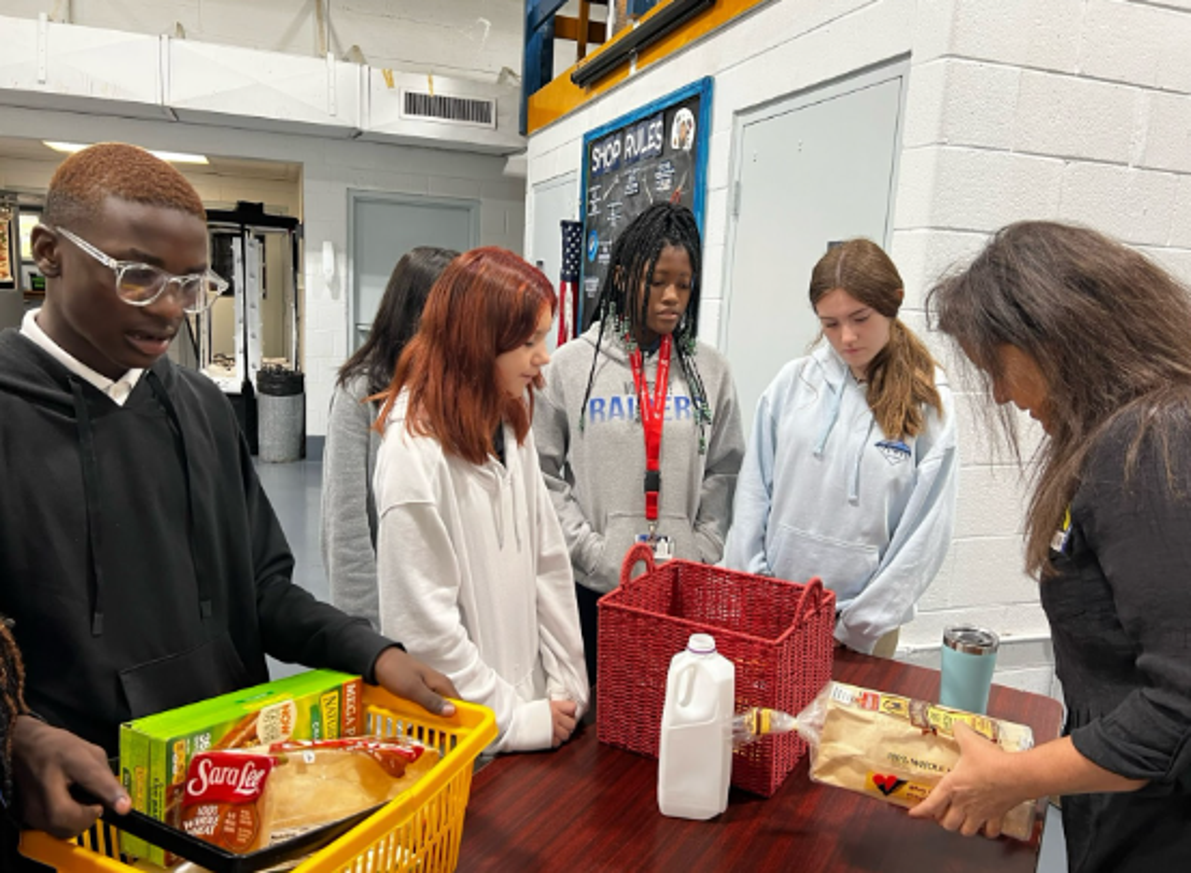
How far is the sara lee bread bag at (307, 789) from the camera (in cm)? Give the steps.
Edge pixels: (182, 794), (437, 761)
Physical size ≈ 23.9 cm
Size in the image = √((437 - 182)² + (794 - 761)²) = 257 px
Focal length ≈ 840 px
Distance = focal length · physical size / size in the image = 840 · 23.9 / 257 = 78.1 cm
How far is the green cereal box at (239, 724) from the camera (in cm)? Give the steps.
Edge pixels: (126, 788), (363, 719)
Physical size ≈ 24.8 cm
Size in the image = √((363 - 126)² + (788 - 719)²) = 247 px
Distance = focal length · physical size / size in the image = 840 · 24.8 / 247 = 84.3 cm
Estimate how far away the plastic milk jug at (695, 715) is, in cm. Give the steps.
Edge pixels: (700, 633), (693, 819)
Physical size ≈ 22.7 cm
Size in the image = √((700 - 693)² + (819 - 633)²) = 186 px
Distance = focal length · physical size / size in the image = 840 · 22.7 / 186 = 102.5 cm
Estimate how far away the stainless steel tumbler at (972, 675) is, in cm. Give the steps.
Edge pixels: (968, 626), (968, 712)
Physical size ≈ 12.9 cm
Size in the image = 712 - 626 = 86 px
Distance = focal length · physical size / size in the image = 840 · 12.9 / 86 = 126.0 cm
